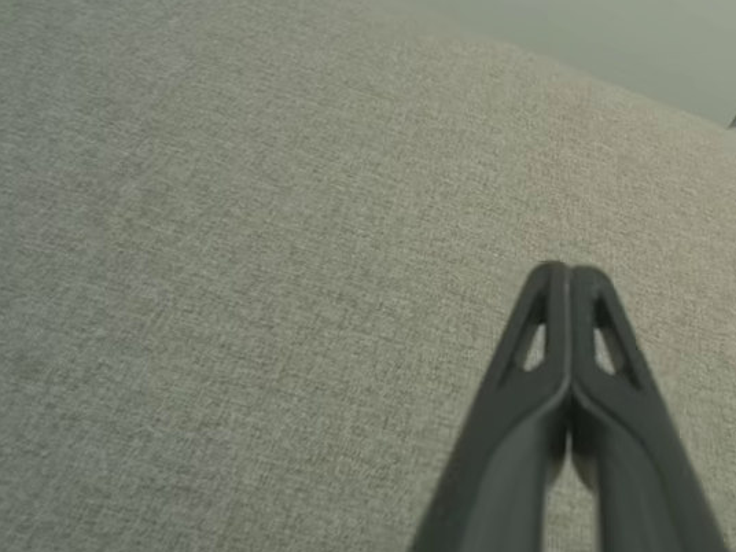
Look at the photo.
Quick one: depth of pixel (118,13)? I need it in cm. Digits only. 31.3
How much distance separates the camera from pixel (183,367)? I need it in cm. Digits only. 19.9
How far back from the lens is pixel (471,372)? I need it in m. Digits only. 0.209
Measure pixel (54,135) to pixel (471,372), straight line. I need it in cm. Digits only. 15.9
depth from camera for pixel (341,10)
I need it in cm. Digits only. 35.7
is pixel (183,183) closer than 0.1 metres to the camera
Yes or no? no
